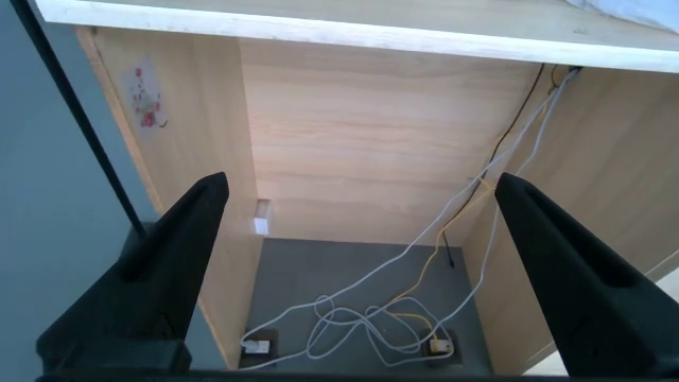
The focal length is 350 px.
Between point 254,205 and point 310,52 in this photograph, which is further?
point 254,205

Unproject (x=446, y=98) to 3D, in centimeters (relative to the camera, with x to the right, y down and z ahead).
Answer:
(26.6, -25.0, 91.0)

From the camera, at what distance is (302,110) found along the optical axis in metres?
0.931

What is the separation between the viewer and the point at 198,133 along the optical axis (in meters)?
0.575

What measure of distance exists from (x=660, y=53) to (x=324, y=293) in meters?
1.058

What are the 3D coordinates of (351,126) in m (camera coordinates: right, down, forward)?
(0.029, -0.189, 0.968)

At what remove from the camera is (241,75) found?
0.842m

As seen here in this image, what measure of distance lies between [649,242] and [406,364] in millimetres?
709

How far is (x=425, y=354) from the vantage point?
1105 mm

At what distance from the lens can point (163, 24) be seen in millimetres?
260

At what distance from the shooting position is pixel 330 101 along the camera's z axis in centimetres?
91.1

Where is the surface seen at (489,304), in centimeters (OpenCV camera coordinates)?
(46.8, 33.7, 113.5)

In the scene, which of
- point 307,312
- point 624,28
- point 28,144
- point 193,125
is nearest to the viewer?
point 624,28

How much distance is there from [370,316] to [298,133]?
0.625 meters

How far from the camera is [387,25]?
0.263 m

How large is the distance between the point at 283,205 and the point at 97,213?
70.9 centimetres

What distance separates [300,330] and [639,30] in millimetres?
1050

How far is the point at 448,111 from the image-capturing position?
0.940 m

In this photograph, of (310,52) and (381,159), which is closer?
(310,52)

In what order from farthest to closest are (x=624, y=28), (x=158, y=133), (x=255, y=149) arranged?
(x=255, y=149) → (x=158, y=133) → (x=624, y=28)

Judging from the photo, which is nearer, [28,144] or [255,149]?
[255,149]

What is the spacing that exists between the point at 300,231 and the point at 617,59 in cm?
109.8

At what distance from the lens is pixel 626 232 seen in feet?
2.220
